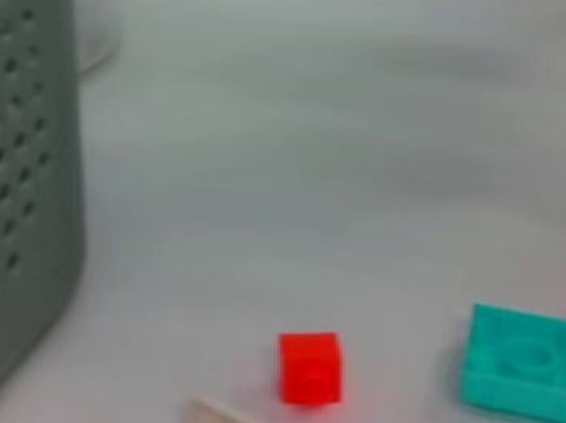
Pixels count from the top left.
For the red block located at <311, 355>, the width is 1.6 centimetres.
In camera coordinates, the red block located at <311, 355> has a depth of 24.7 centimetres.
